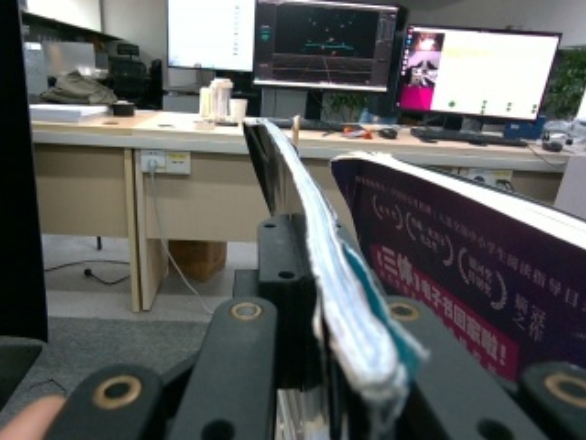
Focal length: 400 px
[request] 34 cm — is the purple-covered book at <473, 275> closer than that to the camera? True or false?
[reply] True.
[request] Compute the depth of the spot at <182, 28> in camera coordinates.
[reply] 339 cm.
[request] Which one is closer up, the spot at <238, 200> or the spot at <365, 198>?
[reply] The spot at <365, 198>.
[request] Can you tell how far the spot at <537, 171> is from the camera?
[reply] 146 cm.
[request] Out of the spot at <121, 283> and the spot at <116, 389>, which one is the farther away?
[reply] The spot at <121, 283>.
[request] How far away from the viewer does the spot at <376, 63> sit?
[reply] 170 cm.
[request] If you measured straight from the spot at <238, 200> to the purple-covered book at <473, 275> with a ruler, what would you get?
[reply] 132 cm.
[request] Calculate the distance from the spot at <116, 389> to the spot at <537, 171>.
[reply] 167 cm.
